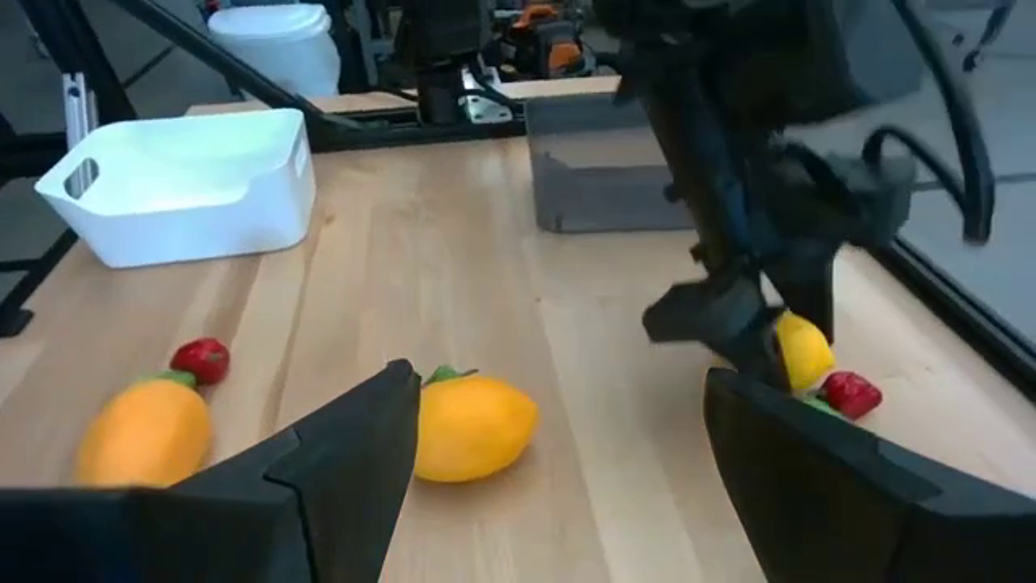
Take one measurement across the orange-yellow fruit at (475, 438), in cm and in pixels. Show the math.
Actual size ≈ 5.5 cm
Edges: (472, 480), (481, 377)
Size in the image = sqrt((481 - 472)^2 + (480 - 377)^2) = 103 px
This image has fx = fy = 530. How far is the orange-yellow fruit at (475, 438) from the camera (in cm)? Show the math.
Distance from the camera = focal length * actual size / size in the image = 530 * 5.5 / 103 = 28.3 cm
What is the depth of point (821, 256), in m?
0.328
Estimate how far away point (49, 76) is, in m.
3.094
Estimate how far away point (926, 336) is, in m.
0.388
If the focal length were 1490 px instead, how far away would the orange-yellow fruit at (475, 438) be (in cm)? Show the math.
Distance from the camera = focal length * actual size / size in the image = 1490 * 5.5 / 103 = 79.6 cm
